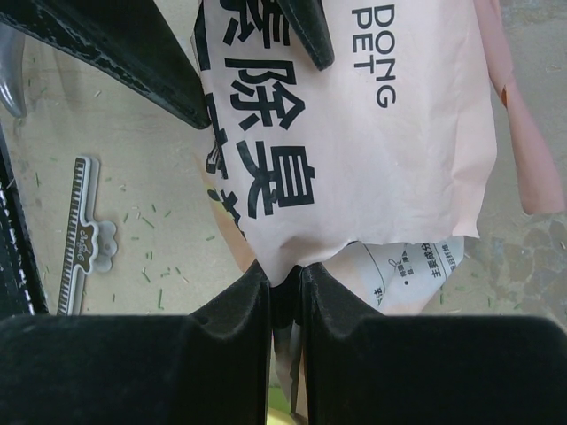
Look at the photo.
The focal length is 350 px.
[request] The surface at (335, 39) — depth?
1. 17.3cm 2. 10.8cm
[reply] 2
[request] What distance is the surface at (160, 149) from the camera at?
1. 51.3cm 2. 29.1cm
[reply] 2
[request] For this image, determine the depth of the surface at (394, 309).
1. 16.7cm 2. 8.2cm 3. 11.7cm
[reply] 1
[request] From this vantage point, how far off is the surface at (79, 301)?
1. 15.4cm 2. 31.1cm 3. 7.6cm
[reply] 2
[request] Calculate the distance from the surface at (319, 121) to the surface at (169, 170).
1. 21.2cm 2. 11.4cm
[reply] 1
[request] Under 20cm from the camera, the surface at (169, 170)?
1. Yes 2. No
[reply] 2
